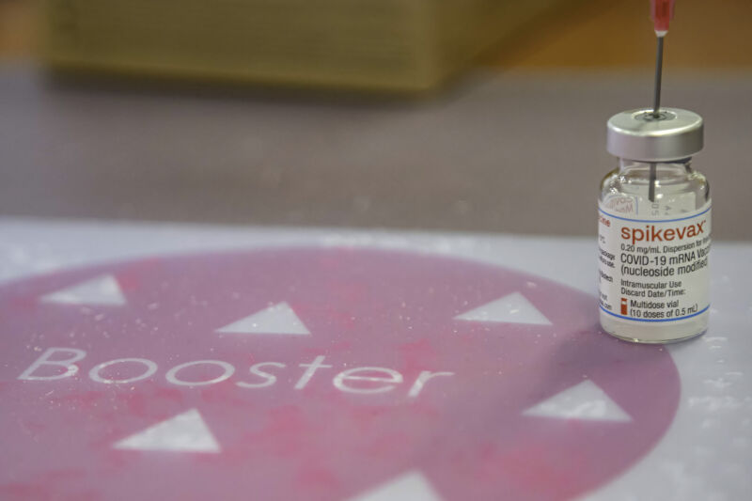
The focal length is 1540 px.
Going straight from the syringe needle @ (658,77) to point (258,352) covers 0.111 m.
In this image, the depth of the syringe needle is roughly 0.340 m.
The distance between the lens and the glass vial @ (654,228) is 0.333 m.
